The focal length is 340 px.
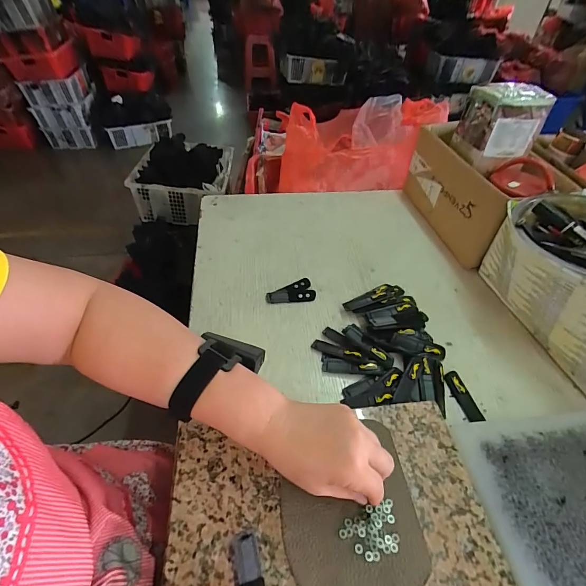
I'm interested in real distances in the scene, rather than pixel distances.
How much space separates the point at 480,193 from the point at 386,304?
9.58 inches

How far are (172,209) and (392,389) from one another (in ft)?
3.554

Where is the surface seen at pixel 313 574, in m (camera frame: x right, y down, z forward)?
(0.018, 0.238, 0.283)

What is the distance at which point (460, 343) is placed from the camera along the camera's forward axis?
0.502m

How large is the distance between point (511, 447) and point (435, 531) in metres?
0.126

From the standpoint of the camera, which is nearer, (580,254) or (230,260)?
(580,254)

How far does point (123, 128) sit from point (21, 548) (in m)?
2.723

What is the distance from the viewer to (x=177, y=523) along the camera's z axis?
0.304 m

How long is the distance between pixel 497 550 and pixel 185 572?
0.275 meters

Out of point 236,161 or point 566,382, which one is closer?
point 566,382

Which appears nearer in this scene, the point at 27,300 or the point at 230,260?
the point at 27,300

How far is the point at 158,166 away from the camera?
4.294 feet

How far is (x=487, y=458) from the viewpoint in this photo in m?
0.351

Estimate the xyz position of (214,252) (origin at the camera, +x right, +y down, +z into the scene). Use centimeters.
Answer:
(-14.3, -7.4, 61.3)

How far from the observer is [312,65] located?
2120mm

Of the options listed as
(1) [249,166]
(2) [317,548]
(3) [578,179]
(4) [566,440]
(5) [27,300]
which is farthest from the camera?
(1) [249,166]

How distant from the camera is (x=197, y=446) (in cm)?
35.2

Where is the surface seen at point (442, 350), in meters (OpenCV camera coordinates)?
(0.212, 0.081, 0.477)

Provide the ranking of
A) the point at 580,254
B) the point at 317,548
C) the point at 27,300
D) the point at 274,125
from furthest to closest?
the point at 274,125, the point at 580,254, the point at 317,548, the point at 27,300

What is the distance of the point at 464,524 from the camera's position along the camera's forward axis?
0.314 m

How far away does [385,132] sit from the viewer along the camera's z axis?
3.276 ft

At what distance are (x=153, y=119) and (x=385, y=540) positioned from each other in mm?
2769

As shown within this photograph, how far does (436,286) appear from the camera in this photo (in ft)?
1.918
